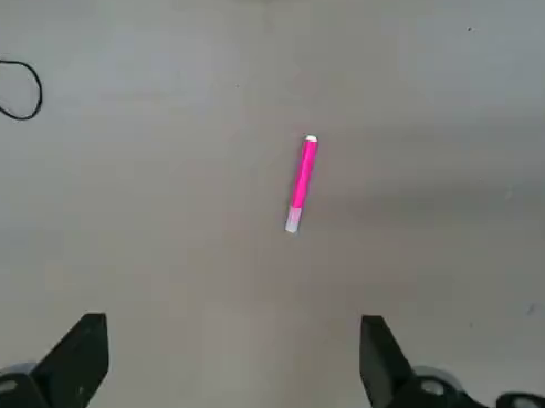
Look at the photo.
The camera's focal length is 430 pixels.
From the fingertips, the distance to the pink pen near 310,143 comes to 16.5 in.
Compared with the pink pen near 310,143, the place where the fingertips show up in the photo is lower.
